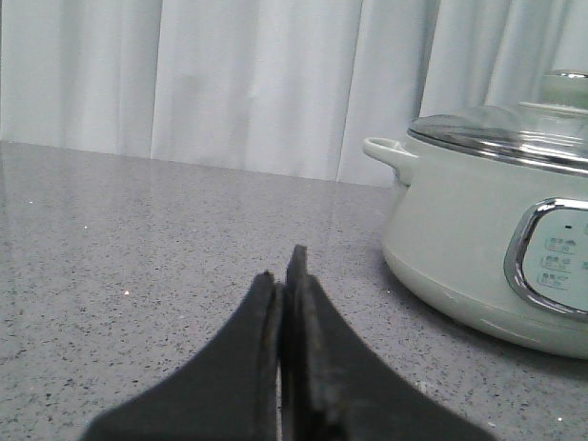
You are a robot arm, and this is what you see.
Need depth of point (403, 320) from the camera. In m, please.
0.358 m

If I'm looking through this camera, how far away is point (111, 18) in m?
0.704 m

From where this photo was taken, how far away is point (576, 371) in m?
0.318 m

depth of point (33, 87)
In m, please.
0.742 m

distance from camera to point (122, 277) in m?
0.372 m

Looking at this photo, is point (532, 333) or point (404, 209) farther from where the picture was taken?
point (404, 209)

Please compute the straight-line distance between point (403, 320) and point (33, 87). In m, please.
0.692 m

